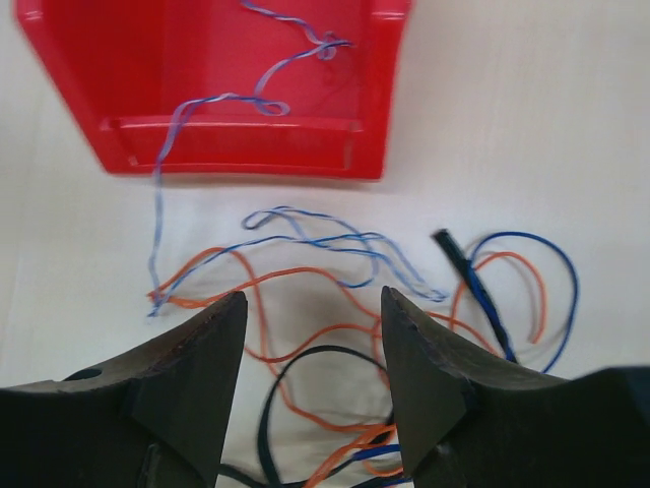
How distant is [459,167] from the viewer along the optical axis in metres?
0.195

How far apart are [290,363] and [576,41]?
8.31 inches

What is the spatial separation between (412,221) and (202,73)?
0.126 metres

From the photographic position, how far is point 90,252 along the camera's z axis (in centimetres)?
19.9

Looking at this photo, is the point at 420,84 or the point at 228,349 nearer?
the point at 228,349

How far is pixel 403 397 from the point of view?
0.106 m

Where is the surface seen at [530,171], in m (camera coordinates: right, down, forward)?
(0.099, -0.037, 0.195)

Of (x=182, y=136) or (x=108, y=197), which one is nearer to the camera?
(x=182, y=136)

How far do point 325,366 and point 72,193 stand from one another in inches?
6.01

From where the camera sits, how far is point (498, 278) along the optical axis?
7.65 inches

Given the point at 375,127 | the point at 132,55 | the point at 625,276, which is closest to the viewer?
the point at 375,127

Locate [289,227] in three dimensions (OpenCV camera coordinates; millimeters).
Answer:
(-18, -10, 197)

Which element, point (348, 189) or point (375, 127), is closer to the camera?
point (375, 127)

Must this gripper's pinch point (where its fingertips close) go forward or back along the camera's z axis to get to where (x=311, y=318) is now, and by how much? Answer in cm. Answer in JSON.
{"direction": "forward", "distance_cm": 4.7}

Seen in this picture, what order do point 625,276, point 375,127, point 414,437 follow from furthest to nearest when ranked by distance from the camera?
point 625,276, point 375,127, point 414,437

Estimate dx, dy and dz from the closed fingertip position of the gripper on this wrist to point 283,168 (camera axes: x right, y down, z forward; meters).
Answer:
(-0.013, -0.052, 0.017)

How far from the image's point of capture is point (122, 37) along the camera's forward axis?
0.163 metres

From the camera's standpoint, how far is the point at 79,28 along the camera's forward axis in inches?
5.42

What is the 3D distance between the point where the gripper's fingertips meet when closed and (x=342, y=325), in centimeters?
5.2

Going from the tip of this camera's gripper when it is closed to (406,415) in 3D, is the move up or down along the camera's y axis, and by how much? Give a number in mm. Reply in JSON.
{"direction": "down", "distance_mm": 24}

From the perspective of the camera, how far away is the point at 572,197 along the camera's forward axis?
0.194 metres

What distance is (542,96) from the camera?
0.195 m

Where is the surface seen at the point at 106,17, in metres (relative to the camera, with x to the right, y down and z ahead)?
(-0.085, -0.088, 0.152)

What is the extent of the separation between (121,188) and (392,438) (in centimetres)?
18.2

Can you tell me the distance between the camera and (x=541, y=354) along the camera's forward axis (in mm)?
193

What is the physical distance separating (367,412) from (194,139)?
147 millimetres

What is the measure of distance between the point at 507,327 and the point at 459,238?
49 millimetres
